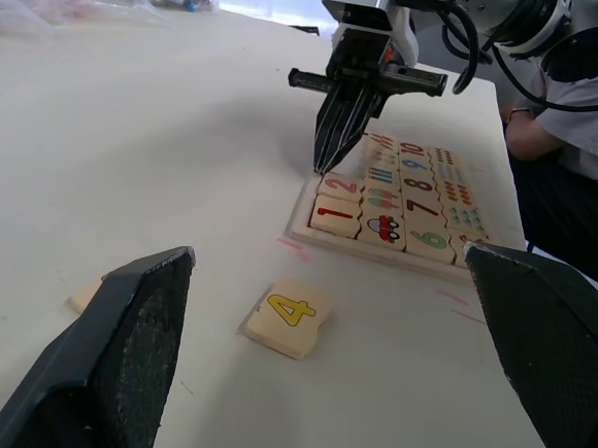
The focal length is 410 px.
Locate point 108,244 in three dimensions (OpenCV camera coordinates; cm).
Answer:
(-8.7, 0.9, 18.3)

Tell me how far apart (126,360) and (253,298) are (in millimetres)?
112

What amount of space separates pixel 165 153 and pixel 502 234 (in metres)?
0.230

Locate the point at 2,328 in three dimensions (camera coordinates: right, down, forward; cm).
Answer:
(-10.2, 3.6, 13.7)

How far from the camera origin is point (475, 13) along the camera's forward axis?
0.317m

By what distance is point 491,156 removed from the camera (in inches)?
15.65

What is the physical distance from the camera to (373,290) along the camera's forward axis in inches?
7.69

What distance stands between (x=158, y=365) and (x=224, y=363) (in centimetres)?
7.2

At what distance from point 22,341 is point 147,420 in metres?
0.091

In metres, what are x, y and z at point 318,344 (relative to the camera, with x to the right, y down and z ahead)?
(0.008, 0.048, 0.162)

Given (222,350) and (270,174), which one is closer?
(222,350)

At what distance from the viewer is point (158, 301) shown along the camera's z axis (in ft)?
0.255

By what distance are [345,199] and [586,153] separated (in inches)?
35.35

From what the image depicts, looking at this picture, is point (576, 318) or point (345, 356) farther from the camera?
point (345, 356)

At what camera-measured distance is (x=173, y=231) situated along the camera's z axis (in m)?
0.201

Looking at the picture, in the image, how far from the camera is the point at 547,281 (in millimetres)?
73

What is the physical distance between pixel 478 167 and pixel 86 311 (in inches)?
14.41

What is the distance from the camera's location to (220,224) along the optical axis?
0.703 ft

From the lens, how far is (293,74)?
31.1 centimetres

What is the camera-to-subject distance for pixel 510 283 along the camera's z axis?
0.275 ft

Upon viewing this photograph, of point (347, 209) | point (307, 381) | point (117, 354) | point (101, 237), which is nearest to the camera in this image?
point (117, 354)

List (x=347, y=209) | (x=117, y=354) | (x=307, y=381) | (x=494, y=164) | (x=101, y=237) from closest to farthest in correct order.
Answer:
(x=117, y=354) → (x=307, y=381) → (x=101, y=237) → (x=347, y=209) → (x=494, y=164)

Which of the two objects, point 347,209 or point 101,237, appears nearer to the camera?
point 101,237
